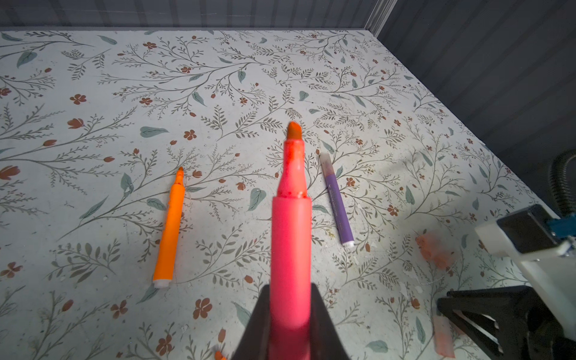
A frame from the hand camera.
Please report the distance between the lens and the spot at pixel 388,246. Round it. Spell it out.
twenty-eight centimetres
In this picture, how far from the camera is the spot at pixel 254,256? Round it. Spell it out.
twenty-three centimetres
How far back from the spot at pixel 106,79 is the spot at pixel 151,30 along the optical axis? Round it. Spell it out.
eight centimetres
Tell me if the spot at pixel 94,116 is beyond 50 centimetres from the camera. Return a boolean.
false
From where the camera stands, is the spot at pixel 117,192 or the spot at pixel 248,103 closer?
the spot at pixel 117,192
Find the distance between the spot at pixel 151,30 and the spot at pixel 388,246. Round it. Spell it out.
fifty-two centimetres
